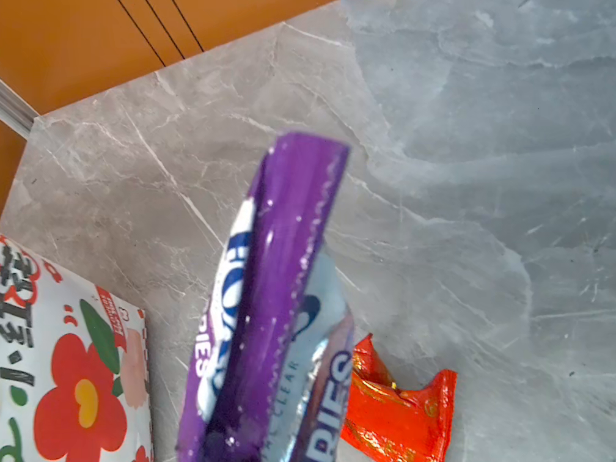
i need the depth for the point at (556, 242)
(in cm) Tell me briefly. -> The camera sees the point at (556, 242) at a depth of 36.6 centimeters.
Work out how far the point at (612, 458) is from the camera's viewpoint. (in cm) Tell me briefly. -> The point at (612, 458) appears at a camera distance of 30.2 centimeters.
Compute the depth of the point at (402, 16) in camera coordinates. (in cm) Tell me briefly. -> From the viewpoint of this photo, the point at (402, 16) is 51.3 centimeters away.
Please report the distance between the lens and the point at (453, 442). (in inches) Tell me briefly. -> The point at (453, 442) has a depth from the camera of 12.7 inches.
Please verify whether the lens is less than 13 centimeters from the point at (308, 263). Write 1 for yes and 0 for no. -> 1
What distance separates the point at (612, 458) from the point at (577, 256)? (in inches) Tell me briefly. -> The real-world distance between the point at (612, 458) and the point at (577, 256) is approximately 4.9 inches.
